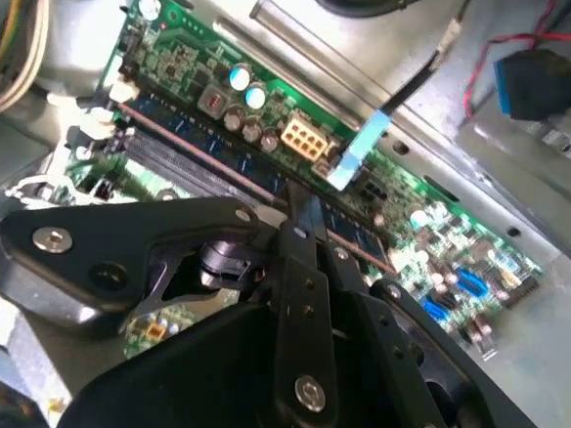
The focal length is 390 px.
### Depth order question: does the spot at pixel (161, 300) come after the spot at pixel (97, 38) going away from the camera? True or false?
false

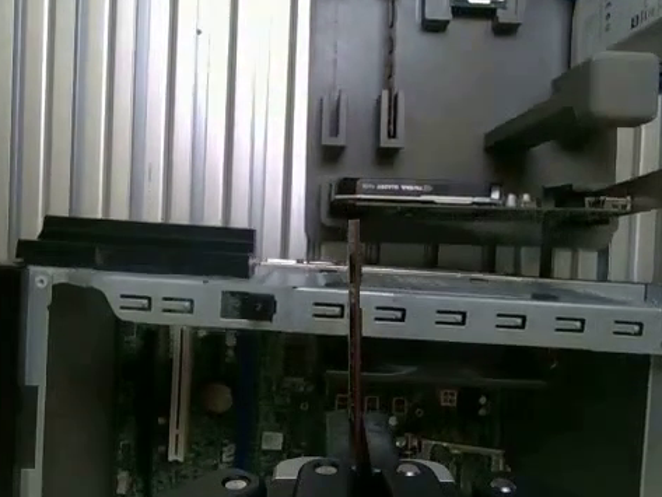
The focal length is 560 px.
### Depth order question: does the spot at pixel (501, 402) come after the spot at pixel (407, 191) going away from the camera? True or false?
true

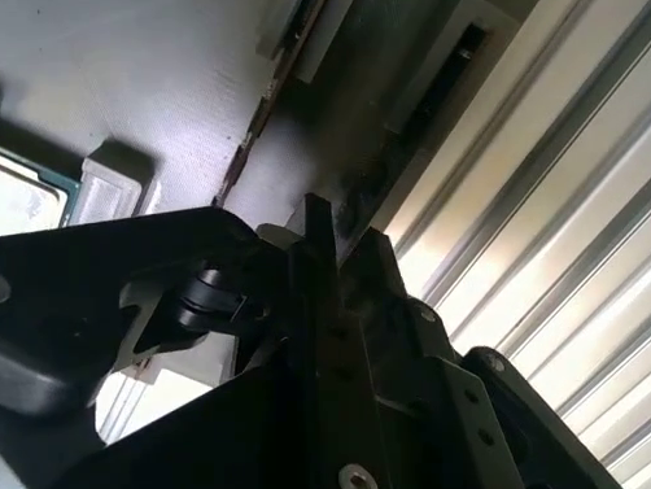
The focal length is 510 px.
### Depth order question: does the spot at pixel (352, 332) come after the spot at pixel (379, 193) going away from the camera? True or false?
false

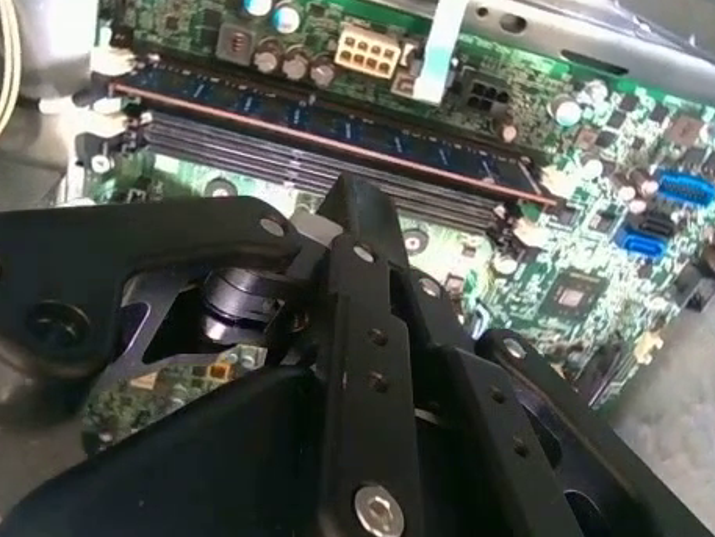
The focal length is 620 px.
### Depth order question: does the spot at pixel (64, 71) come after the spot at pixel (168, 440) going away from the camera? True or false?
true

